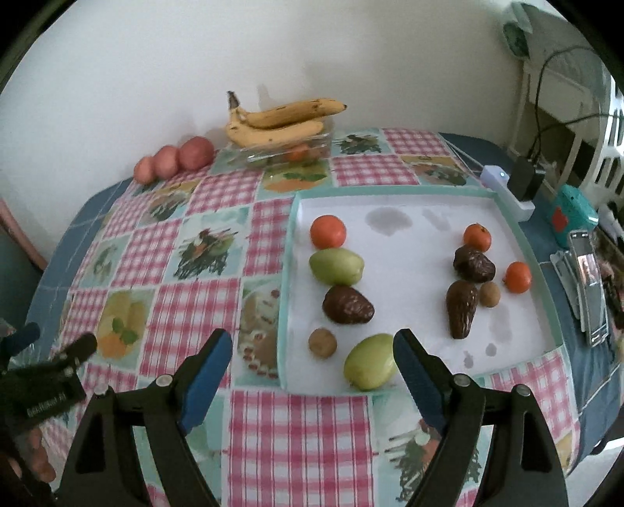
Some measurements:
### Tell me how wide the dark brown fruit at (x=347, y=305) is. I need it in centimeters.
About 4.4 cm, judging by the image.

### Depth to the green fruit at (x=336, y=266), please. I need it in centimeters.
Maybe 21.4 cm.

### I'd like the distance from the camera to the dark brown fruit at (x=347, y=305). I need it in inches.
The dark brown fruit at (x=347, y=305) sits about 7.8 in away.

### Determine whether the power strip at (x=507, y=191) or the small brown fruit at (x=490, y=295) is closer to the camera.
That would be the small brown fruit.

